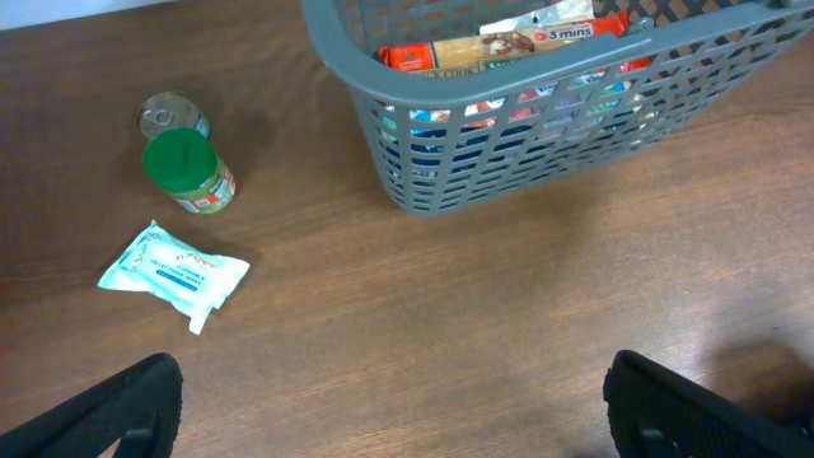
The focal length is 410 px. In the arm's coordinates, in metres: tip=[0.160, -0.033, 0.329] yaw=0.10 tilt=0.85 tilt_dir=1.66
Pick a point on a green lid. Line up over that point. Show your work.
Green lid: pixel (179, 159)
Where the gripper would land: (401, 395)
Gap right in the picture: about -0.227 m
Gap up in the picture: about 0.217 m
Picture right, in the arm's axes = (cos(yaw), sin(yaw)) = (cos(0.10), sin(0.10)) = (0.995, 0.100)
Picture up, in the arm's axes = (-sin(yaw), cos(yaw)) = (-0.100, 0.995)
Move = gap right * picture right + gap up * picture up = -0.227 * (0.995, 0.100) + 0.217 * (-0.100, 0.995) = (-0.248, 0.193) m
New position = tip + move = (0.160, -0.033) + (-0.248, 0.193) = (-0.088, 0.160) m
Distance to move = sqrt((-0.248)^2 + 0.193^2) = 0.314 m
Lined up before moving (within 0.02 m)? 0.314 >= 0.02, so no
